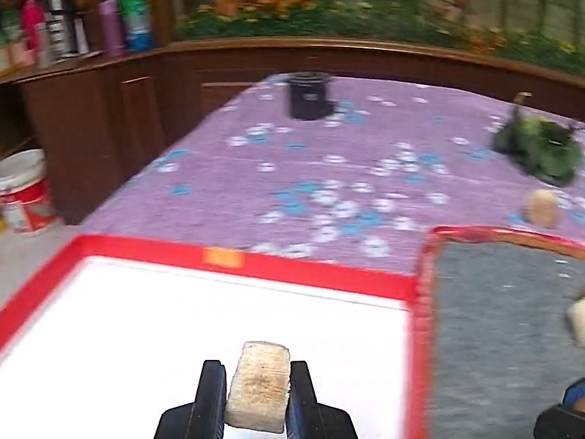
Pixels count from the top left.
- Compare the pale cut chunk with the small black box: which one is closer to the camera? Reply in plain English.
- The pale cut chunk, by the look of it.
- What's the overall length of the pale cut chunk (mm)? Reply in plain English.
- Approximately 24 mm.
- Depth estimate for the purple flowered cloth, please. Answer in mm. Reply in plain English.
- It's 473 mm away.
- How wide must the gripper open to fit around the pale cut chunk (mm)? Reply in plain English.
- Somewhere near 15 mm.
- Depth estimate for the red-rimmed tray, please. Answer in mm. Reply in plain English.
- Roughly 323 mm.
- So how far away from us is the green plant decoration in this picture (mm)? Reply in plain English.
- Somewhere near 410 mm.
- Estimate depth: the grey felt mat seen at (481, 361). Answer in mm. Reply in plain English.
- About 232 mm from the camera.
